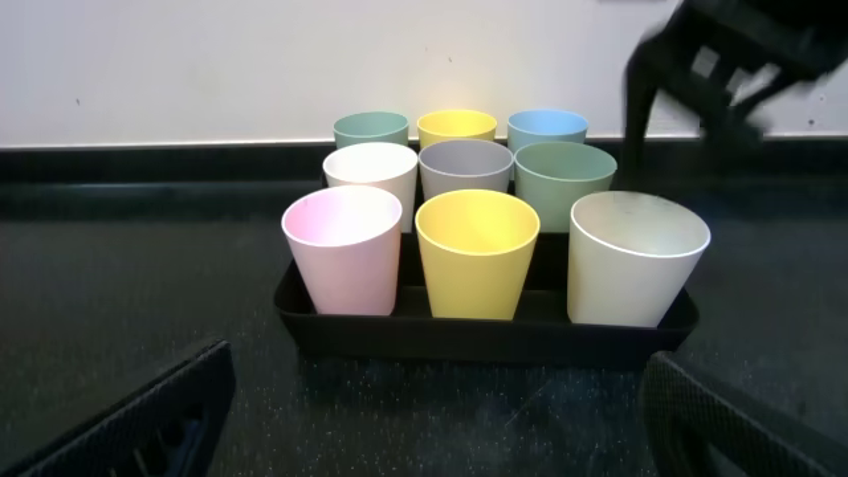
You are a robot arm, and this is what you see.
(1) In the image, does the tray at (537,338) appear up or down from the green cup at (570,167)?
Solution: Down
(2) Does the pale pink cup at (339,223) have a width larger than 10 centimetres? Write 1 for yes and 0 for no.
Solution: 0
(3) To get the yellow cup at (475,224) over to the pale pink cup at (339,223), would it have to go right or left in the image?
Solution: Left
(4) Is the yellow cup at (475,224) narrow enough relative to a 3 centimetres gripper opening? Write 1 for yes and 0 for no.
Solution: 0
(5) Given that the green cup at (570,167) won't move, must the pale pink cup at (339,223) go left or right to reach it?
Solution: Right
